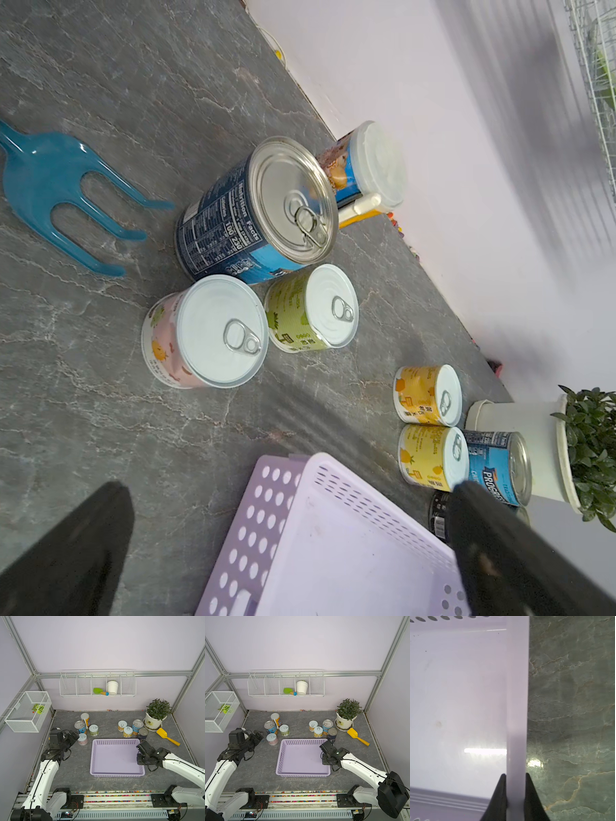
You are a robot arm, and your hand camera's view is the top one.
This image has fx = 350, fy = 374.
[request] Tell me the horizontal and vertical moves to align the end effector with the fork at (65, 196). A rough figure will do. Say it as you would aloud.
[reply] fifteen centimetres to the left, four centimetres up
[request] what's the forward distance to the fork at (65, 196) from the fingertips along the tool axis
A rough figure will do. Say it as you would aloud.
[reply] eighteen centimetres
